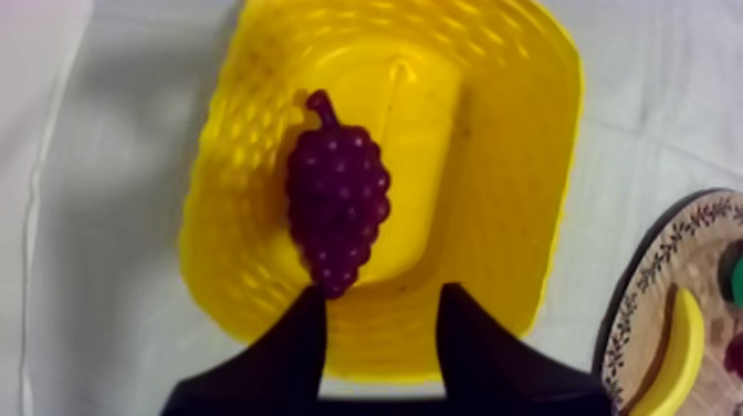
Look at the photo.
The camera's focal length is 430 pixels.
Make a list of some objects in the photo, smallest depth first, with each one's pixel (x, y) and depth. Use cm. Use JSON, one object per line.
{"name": "dark red toy fruit", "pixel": [337, 185], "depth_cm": 26.8}
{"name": "yellow toy banana", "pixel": [683, 356], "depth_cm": 30.7}
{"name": "yellow plastic basket", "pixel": [472, 106], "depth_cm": 31.8}
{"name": "round patterned plate", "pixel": [697, 250], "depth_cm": 33.6}

